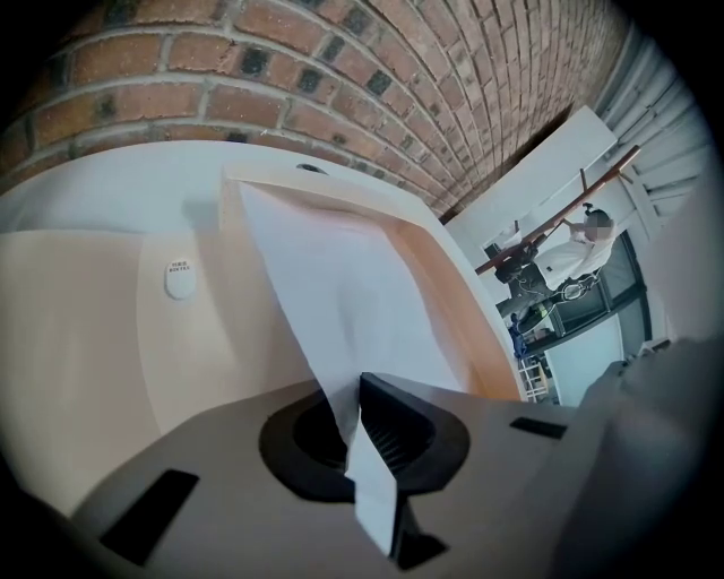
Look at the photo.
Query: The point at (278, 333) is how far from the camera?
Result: 4.1 in.
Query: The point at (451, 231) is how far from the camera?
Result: 38.1 in.
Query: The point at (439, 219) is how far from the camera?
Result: 40.3 in.
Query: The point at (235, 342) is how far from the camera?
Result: 3.2 in.
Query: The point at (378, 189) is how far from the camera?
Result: 13.5 in.
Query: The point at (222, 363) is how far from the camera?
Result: 2.8 in.
